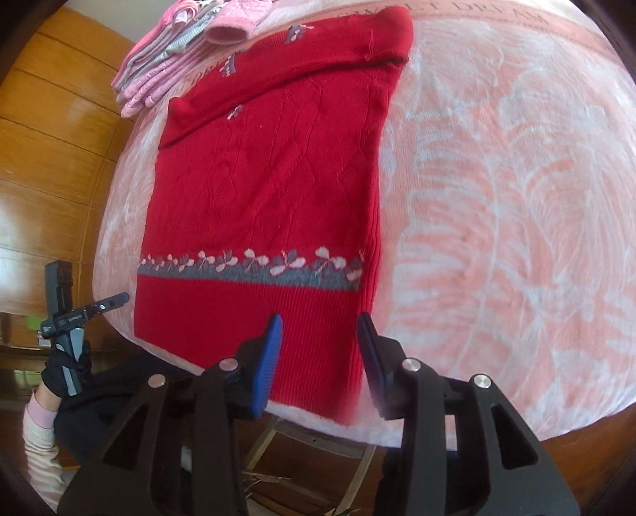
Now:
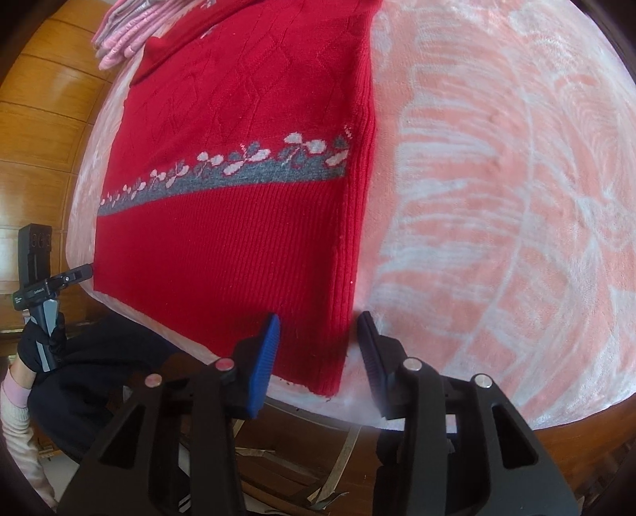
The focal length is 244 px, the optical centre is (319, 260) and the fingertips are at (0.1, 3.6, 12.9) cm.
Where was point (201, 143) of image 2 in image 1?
[247, 241]
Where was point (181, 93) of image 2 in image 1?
[219, 181]
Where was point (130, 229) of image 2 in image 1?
[180, 297]
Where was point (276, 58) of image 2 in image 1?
[304, 171]
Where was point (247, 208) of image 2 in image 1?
[291, 304]
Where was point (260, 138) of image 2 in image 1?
[297, 248]
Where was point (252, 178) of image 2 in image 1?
[293, 281]
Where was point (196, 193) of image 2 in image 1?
[246, 284]
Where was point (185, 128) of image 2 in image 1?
[229, 222]
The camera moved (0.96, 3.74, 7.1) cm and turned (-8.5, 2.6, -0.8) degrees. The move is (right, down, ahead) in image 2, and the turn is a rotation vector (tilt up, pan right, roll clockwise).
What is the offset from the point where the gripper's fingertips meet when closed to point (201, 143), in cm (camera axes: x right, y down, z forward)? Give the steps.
In image 1: (247, 241)
Lens distortion: too large to triangulate
Depth by eye ≈ 16.2 cm
Right of the camera ≈ -9.4 cm
Down from the camera ≈ -9.3 cm
From the fingertips = (right, down, depth) − fingertips = (-9.4, -9.3, 16.2) − (0.1, 3.6, 12.9) = (-9.5, -12.9, 3.3) cm
Between the fingers? no
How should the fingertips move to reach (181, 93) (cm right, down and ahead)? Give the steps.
In image 1: (219, 181)
Lens distortion: too large to triangulate
Depth by eye ≈ 18.2 cm
Right of the camera ≈ -14.6 cm
Down from the camera ≈ -17.8 cm
From the fingertips = (right, down, depth) − fingertips = (-14.6, -17.8, 18.2) − (0.1, 3.6, 12.9) = (-14.7, -21.4, 5.3) cm
Between the fingers? no
